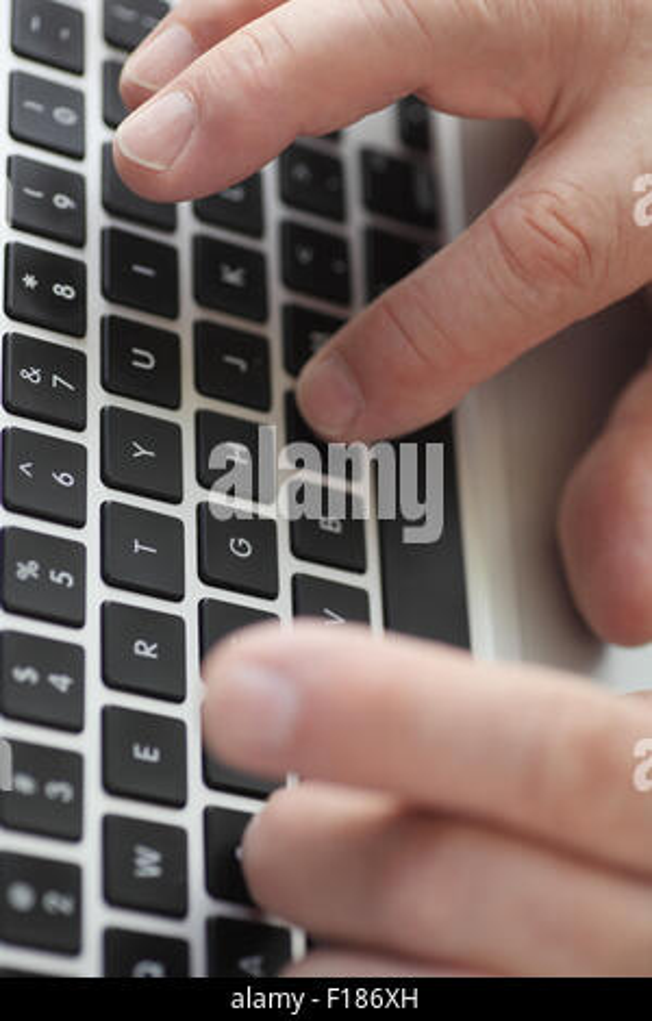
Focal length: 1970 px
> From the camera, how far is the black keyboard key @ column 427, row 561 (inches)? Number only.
14.9
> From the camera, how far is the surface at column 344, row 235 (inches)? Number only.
16.1
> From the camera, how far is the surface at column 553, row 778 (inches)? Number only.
11.2
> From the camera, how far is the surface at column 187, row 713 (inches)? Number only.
13.0
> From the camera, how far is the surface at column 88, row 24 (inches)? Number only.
15.4
